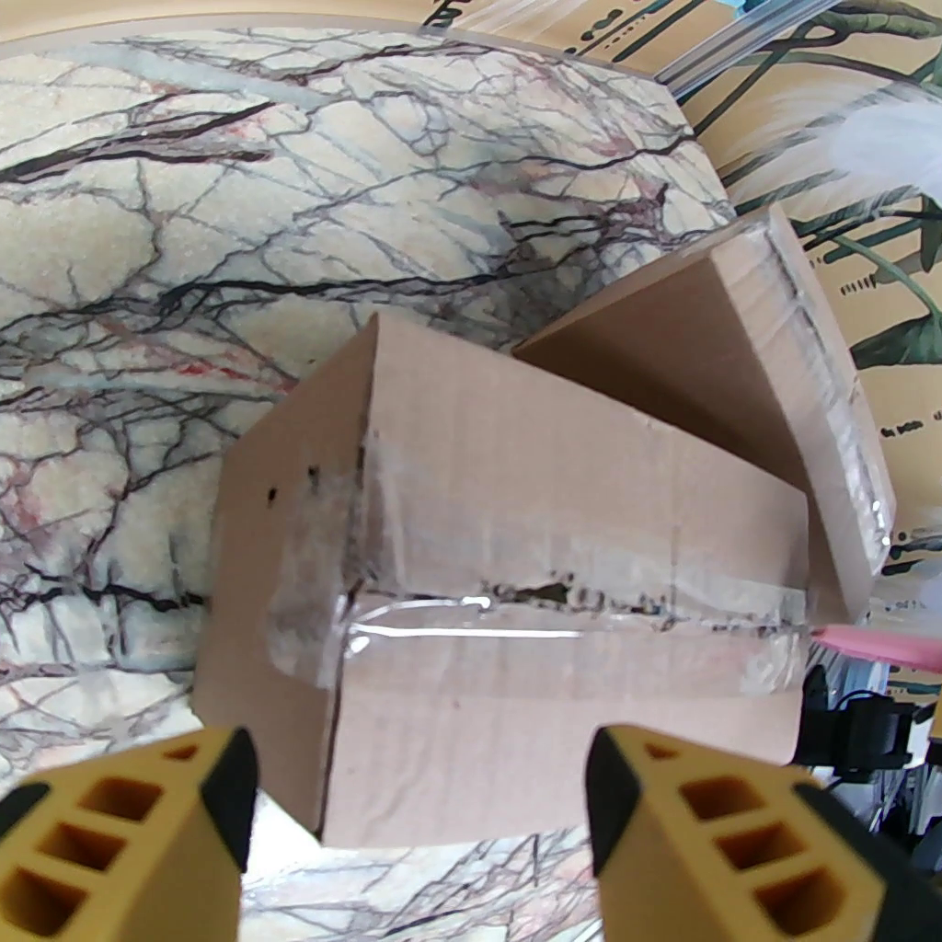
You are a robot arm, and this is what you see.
Once the photo is flipped top to bottom, which side of the frame holds the pink cutter, left or right?
(A) left
(B) right
Answer:
(B) right
Which direction, left or right, would the pink cutter travel in this view if relocated to the gripper's other side?
(A) right
(B) left
Answer:
(B) left
